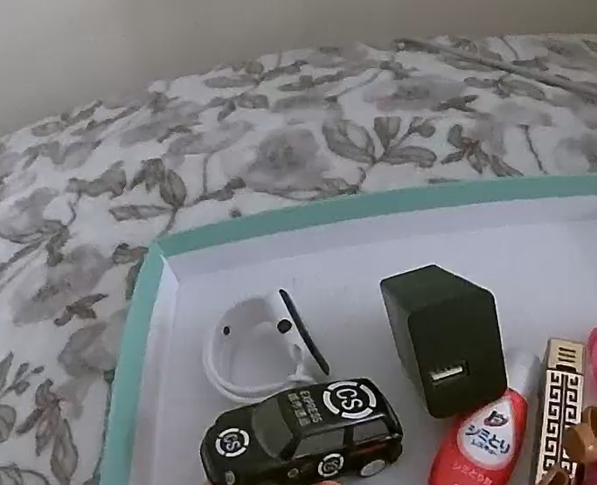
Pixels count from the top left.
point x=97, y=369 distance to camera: 26 centimetres.
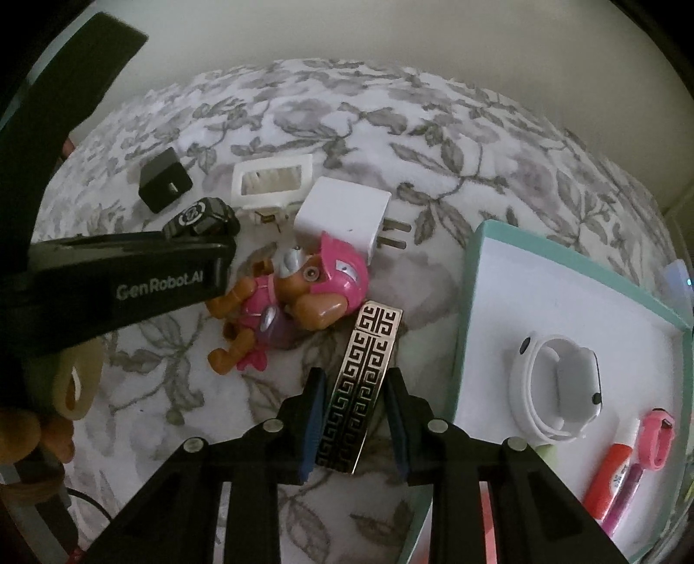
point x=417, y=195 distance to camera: 16 centimetres.
